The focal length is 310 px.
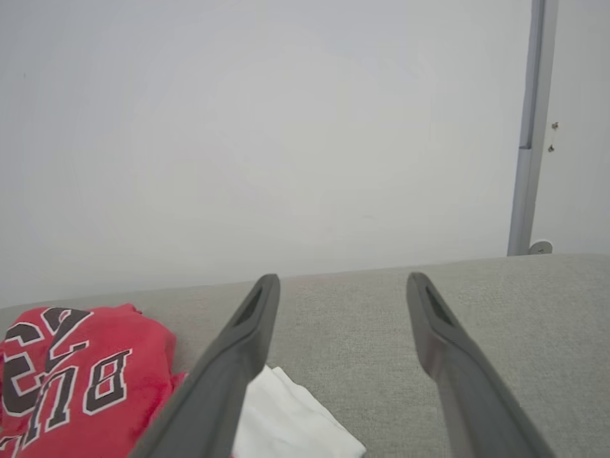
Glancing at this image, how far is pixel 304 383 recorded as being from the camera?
0.266 metres

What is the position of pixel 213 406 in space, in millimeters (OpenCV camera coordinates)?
(-20, 40, 73)

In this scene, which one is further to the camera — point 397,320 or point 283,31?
point 283,31

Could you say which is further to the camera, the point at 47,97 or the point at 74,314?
the point at 47,97

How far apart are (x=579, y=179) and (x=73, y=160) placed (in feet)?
2.963

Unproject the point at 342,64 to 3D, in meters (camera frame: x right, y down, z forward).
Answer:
(0.054, -0.239, 0.454)

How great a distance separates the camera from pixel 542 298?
0.993ft

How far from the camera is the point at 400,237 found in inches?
21.96

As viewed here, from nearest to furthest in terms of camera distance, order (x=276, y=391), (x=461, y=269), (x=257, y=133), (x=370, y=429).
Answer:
(x=370, y=429), (x=276, y=391), (x=461, y=269), (x=257, y=133)

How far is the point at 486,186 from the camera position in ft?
1.629

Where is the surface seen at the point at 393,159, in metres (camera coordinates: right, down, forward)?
(0.144, -0.113, 0.501)

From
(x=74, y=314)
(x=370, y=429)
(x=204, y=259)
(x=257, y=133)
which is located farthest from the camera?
(x=204, y=259)

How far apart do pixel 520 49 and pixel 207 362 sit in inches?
21.36

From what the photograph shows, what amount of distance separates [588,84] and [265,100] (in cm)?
52.4

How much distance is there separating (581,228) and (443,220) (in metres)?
0.301

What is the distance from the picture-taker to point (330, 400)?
247 millimetres

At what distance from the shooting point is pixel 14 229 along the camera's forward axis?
662 mm

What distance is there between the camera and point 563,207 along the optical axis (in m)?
0.551

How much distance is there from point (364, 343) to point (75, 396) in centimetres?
22.2

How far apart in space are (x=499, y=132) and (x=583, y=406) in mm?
393

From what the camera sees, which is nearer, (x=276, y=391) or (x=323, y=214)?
(x=276, y=391)

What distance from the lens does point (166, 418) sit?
0.065m

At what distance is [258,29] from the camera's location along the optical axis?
1.481ft
